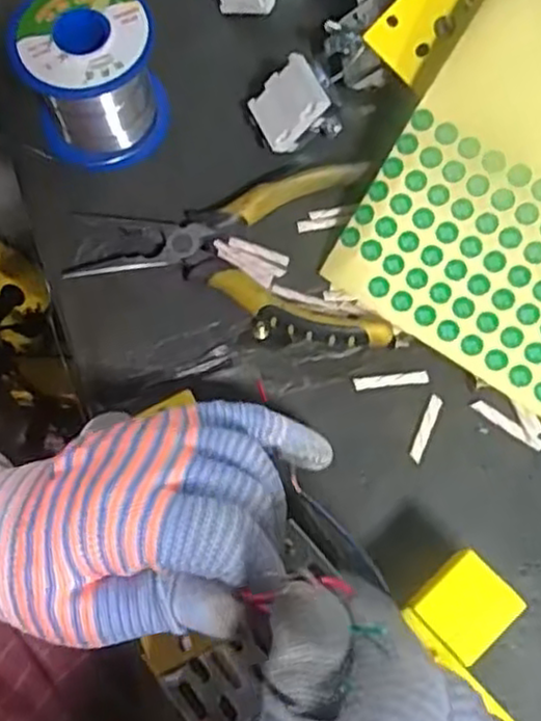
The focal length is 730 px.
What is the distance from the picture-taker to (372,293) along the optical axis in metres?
0.337

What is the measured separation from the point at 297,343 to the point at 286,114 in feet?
0.360

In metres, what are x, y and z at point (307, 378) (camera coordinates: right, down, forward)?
(0.015, 0.007, 0.330)

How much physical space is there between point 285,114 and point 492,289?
12.6cm

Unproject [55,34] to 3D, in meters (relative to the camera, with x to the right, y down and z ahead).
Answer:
(-0.097, -0.147, 0.310)

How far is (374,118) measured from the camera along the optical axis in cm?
37.6

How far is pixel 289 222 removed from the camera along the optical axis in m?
0.354

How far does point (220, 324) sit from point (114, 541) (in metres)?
0.135

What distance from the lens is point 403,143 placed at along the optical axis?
0.326 metres

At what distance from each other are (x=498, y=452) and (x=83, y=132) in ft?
0.805

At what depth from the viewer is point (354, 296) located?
1.115ft

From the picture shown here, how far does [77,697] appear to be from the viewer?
15.37 inches

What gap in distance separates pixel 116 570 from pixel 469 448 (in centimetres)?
16.6

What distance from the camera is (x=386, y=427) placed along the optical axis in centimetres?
32.5

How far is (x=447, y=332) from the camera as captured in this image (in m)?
0.332

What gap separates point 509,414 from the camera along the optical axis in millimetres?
327

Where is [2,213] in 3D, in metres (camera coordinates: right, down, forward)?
(-0.465, -0.257, 1.206)
